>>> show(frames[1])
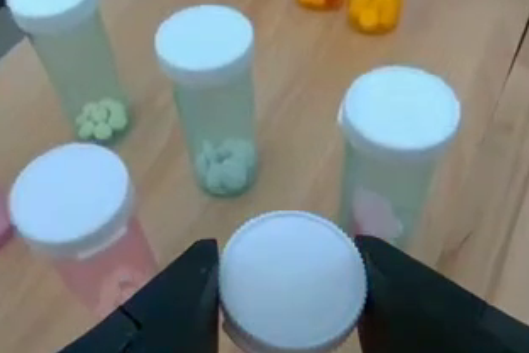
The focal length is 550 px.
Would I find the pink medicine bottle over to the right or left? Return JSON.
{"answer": "left"}
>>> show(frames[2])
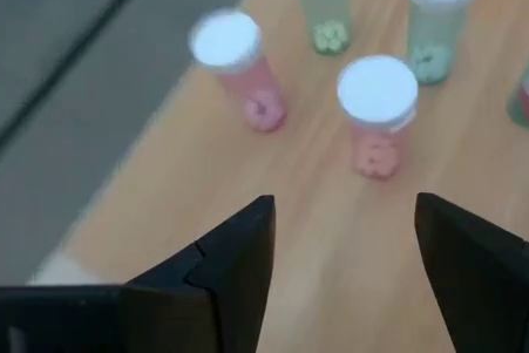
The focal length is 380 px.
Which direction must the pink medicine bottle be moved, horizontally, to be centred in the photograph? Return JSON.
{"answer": "left"}
